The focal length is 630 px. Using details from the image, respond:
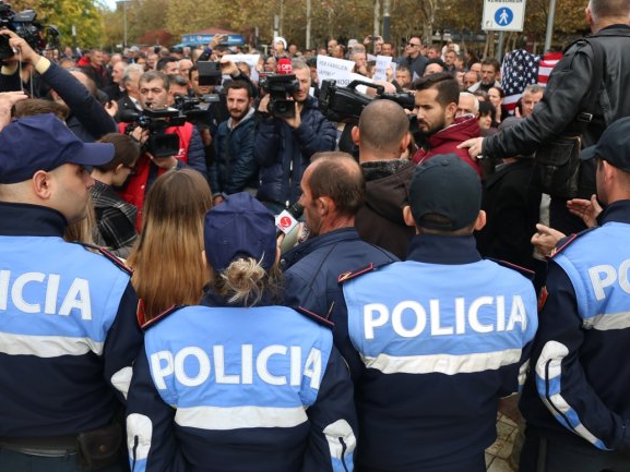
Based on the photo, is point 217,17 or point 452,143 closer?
point 452,143

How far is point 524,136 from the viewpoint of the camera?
3.38 metres

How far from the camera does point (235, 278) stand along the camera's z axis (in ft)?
6.32

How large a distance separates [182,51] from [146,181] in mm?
13693

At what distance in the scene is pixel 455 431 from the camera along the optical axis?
2.20 meters

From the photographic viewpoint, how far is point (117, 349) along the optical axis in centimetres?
211

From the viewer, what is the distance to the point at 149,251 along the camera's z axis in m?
2.77

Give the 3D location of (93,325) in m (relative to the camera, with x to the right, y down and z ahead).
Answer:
(-0.73, 0.30, 2.07)

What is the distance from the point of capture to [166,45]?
70.8 metres

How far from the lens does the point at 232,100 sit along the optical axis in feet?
19.8

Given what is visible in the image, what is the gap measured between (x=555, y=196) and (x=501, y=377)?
5.37 ft

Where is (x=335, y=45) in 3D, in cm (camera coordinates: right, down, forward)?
(52, -477, 1576)

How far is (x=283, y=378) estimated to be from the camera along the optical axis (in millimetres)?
1944

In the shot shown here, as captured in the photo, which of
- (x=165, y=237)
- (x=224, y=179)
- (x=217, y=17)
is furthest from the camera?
(x=217, y=17)

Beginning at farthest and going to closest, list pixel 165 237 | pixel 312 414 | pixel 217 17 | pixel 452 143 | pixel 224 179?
pixel 217 17 > pixel 224 179 > pixel 452 143 > pixel 165 237 > pixel 312 414

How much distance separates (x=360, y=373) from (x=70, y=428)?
1.02 m

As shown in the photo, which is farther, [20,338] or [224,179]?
[224,179]

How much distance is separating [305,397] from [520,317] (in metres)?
0.81

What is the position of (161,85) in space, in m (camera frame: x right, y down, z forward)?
(-1.46, -1.43, 5.96)

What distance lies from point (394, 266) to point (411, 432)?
58 centimetres

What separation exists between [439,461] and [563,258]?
864 mm

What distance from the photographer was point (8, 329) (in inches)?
80.7
